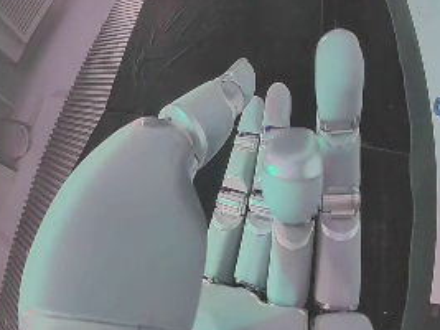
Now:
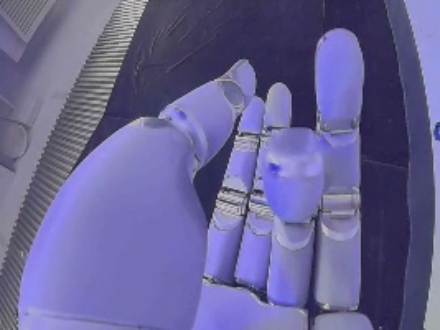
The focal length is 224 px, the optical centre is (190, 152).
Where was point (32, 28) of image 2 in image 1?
[30, 28]
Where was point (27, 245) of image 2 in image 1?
[29, 244]
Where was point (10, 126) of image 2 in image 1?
[11, 126]
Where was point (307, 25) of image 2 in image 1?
[306, 14]
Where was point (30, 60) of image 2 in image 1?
[30, 59]
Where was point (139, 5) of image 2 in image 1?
[137, 0]
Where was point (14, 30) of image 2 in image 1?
[12, 30]
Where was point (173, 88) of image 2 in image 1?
[174, 81]
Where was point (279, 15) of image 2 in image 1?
[278, 5]
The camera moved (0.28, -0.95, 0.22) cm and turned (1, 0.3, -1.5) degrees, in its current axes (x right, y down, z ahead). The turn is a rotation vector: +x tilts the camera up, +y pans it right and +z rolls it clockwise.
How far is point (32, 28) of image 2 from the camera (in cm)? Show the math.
In image 1: (30, 28)
Lens distortion: too large to triangulate
Depth by eye ≈ 148.1 cm
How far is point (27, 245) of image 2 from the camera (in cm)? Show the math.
In image 1: (29, 244)
Lens distortion: too large to triangulate
Depth by eye ≈ 102.8 cm
